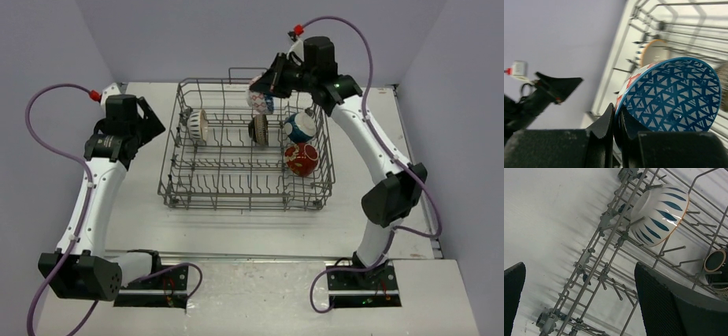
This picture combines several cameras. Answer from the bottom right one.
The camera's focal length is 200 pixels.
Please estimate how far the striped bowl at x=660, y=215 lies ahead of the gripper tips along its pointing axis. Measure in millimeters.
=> Estimated 142 millimeters.
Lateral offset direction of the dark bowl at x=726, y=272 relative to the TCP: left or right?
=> right
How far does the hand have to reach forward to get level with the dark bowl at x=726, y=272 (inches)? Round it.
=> About 5 inches, forward only.
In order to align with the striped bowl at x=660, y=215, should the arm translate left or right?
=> I'm going with right.
